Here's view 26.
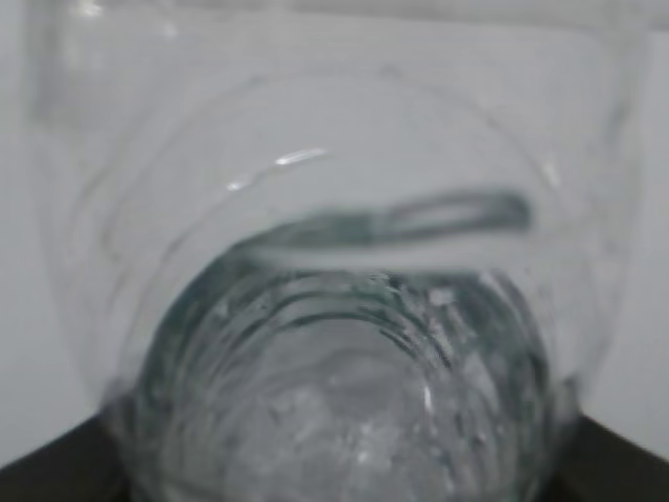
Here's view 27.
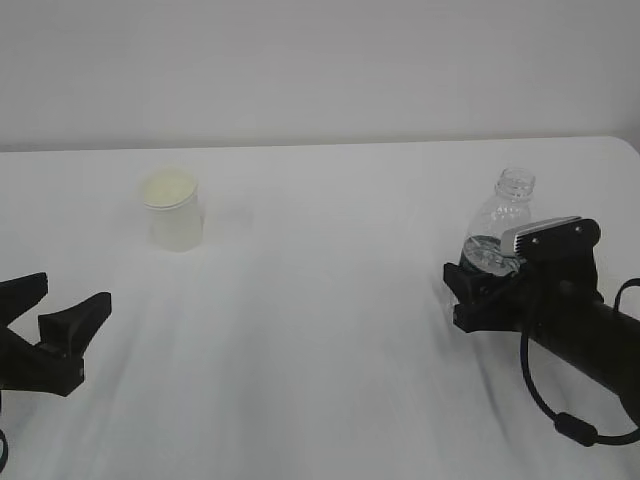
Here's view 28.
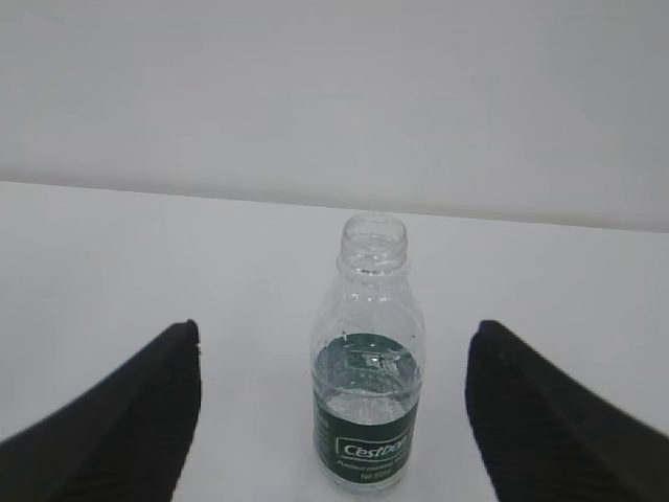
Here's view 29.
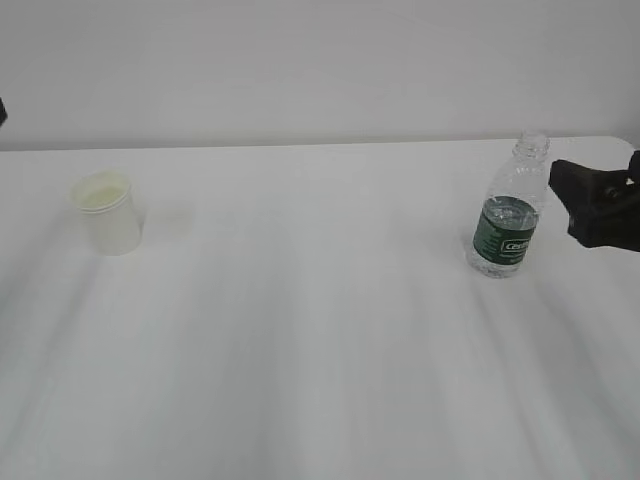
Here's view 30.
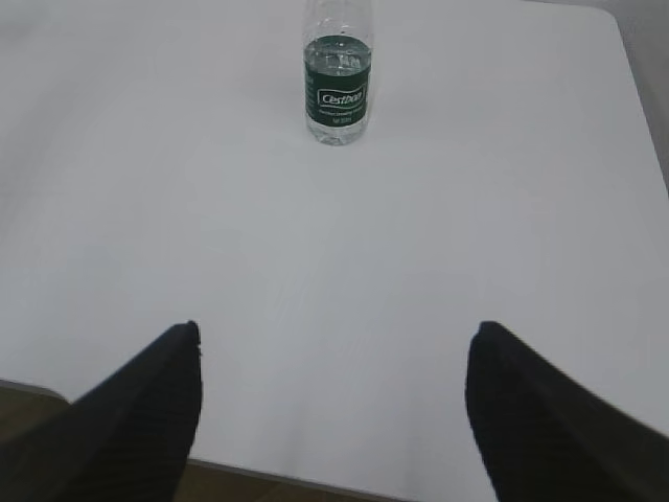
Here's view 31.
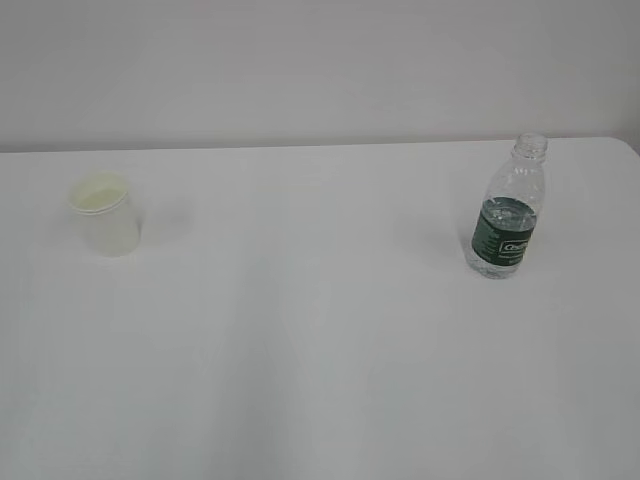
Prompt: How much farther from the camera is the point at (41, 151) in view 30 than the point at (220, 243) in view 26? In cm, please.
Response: 25.1 centimeters

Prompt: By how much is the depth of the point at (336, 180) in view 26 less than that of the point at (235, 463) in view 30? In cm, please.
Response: 5.2 centimeters

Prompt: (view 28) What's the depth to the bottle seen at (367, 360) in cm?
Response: about 24.3 centimeters

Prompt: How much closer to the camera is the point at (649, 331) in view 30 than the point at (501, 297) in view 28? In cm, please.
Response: 6.1 centimeters

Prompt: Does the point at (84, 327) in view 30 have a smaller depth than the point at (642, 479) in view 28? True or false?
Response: false

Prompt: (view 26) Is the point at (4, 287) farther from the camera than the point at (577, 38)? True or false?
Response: false

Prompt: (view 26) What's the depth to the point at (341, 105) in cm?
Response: about 30.8 centimeters

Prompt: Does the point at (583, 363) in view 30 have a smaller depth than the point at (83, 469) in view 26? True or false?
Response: false

